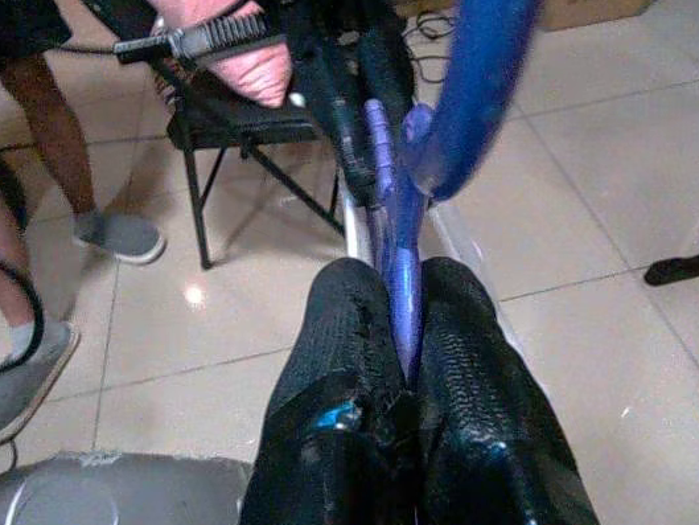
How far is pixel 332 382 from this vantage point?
0.062 m

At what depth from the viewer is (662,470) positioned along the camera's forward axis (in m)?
0.843

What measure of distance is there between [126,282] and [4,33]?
1.872ft

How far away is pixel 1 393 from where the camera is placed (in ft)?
3.449

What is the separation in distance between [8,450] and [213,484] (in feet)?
2.925

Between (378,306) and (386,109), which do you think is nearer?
(378,306)

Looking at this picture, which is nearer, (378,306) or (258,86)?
(378,306)

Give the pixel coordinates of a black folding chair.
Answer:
(237,144)

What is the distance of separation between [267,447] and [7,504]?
31.3 cm

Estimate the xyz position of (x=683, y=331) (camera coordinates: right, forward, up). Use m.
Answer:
(0.608, 0.956, -0.124)

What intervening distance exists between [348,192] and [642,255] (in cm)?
107.7

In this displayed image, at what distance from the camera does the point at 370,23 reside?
17.4 cm

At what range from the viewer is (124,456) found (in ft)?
1.113

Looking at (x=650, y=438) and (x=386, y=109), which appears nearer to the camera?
(x=386, y=109)

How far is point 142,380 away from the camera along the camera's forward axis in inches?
42.65

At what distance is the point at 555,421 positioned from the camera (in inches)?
2.52

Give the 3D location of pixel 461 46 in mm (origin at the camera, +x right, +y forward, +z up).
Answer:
(11, 50, 21)

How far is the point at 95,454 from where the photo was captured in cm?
33.2
